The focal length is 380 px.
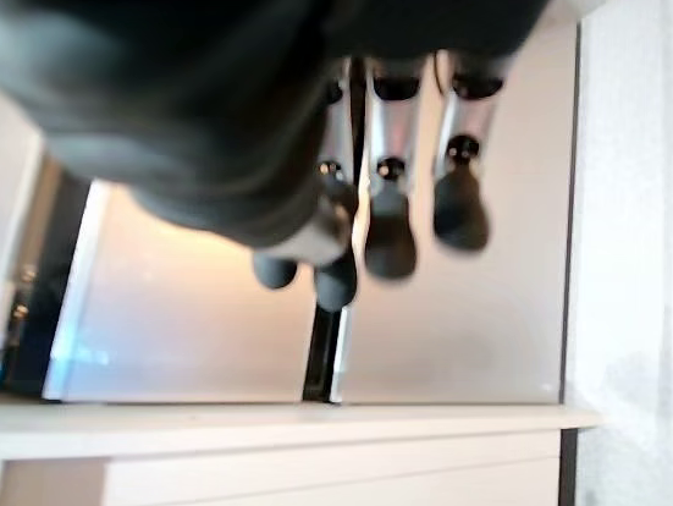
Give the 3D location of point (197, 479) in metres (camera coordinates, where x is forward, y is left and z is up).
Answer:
(0.334, 0.124, -0.202)

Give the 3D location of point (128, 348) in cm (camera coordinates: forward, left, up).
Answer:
(35.7, 19.4, -9.0)

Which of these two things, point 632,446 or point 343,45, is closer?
point 343,45

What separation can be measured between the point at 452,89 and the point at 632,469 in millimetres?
873

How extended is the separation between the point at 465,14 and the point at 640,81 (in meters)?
1.036

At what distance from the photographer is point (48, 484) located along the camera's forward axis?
27.1 centimetres

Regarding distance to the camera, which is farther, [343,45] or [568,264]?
[568,264]

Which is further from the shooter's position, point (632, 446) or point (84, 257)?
point (632, 446)

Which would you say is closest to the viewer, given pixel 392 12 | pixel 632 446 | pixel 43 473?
pixel 392 12

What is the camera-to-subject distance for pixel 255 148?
6.2cm

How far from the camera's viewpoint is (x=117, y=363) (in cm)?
35.0

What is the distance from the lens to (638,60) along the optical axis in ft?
2.773

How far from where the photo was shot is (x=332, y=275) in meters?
0.132

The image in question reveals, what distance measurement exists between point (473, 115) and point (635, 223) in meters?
0.857

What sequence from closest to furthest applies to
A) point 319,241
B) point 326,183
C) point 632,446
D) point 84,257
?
point 319,241
point 326,183
point 84,257
point 632,446

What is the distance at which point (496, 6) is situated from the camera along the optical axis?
0.067 metres

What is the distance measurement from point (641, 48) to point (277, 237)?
109.7 centimetres

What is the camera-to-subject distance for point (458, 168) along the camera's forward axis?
0.131m

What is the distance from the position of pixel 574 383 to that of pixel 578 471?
0.172 m

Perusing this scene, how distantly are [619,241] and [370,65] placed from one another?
883mm

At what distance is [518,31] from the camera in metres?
0.072

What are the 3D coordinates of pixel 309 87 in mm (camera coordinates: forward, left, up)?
(63, 4, 26)

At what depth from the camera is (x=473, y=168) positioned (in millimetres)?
132
